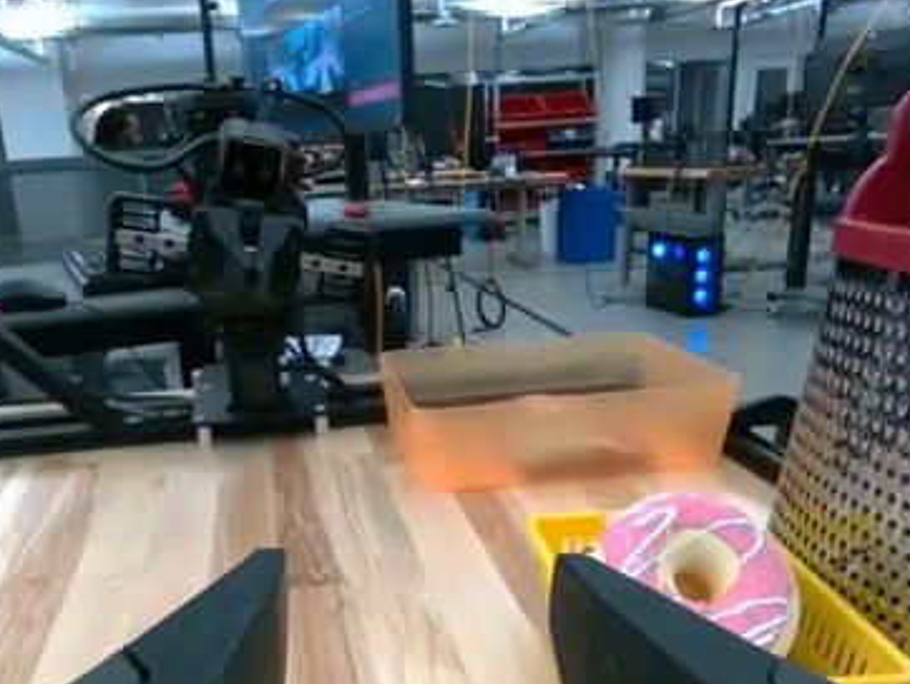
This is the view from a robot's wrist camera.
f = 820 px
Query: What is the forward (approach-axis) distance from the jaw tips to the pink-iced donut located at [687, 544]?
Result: ~20.3 centimetres
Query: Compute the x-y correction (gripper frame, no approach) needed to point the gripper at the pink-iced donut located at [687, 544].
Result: 12.9 centimetres right and 9.9 centimetres down
